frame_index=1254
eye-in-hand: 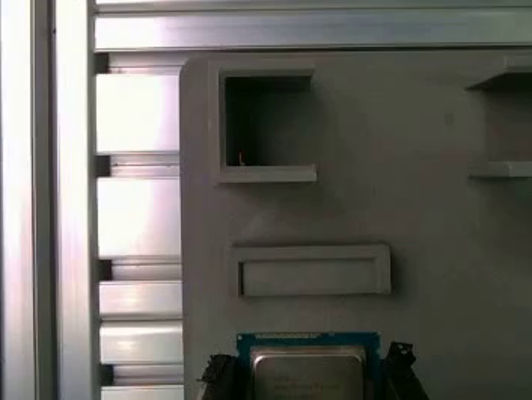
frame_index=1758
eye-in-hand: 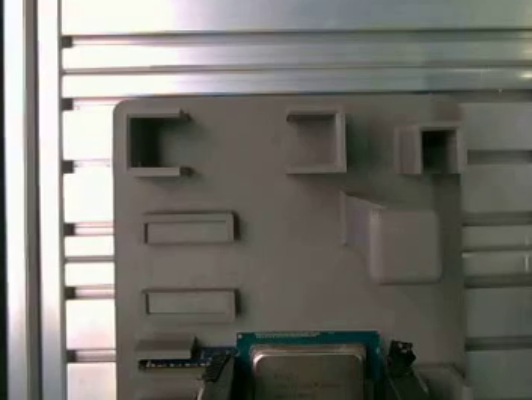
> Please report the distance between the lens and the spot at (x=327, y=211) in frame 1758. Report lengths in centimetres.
about 37.7 cm
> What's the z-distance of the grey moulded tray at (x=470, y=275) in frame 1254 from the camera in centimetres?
about 22.8 cm
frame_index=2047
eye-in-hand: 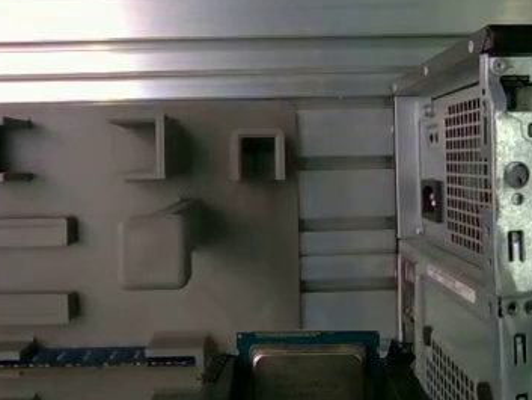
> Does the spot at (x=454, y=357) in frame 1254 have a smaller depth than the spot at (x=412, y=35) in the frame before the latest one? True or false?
true
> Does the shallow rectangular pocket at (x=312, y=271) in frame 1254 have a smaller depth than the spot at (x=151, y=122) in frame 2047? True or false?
true
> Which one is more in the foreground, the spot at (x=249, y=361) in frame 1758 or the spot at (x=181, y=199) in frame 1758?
the spot at (x=249, y=361) in frame 1758
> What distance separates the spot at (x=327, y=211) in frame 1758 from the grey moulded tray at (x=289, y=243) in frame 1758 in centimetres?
about 3.1 cm
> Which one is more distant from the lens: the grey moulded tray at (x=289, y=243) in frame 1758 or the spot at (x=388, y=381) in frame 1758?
the grey moulded tray at (x=289, y=243) in frame 1758
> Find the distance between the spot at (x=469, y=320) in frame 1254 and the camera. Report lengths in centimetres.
about 22.9 cm
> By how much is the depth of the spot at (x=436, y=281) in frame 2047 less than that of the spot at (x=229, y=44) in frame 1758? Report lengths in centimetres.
7.4 cm
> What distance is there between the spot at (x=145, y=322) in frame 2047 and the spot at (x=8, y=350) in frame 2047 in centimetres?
about 8.2 cm
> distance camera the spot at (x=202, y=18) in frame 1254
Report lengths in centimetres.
about 22.9 cm
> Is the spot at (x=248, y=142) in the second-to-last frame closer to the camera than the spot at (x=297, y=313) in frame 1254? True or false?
false
